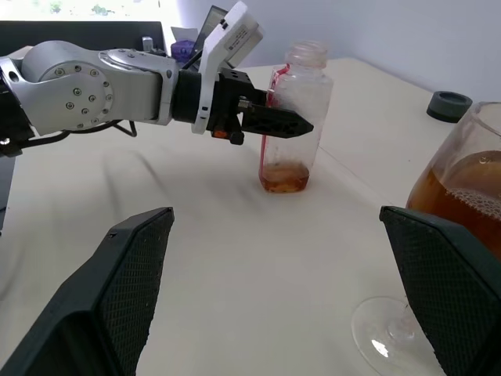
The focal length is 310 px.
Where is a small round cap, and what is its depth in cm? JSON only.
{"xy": [448, 106], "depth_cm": 55.0}
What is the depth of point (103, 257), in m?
0.067
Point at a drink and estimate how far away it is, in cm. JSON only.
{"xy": [280, 178], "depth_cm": 36.1}
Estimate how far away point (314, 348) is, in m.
0.230
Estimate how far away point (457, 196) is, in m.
0.143
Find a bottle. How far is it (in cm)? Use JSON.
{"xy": [300, 86], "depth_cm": 29.2}
